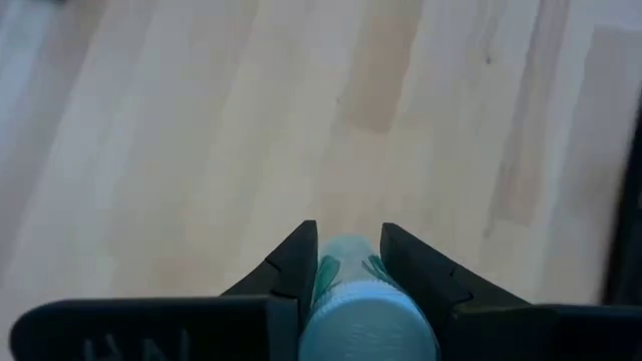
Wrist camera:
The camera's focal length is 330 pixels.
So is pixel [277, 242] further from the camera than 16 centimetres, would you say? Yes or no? Yes.
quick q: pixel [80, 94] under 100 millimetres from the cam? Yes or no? No.
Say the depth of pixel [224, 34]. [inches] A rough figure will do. Approx. 11 inches.
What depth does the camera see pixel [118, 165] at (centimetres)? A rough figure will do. Approx. 28 centimetres.
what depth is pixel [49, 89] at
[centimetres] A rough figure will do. Approx. 29 centimetres.
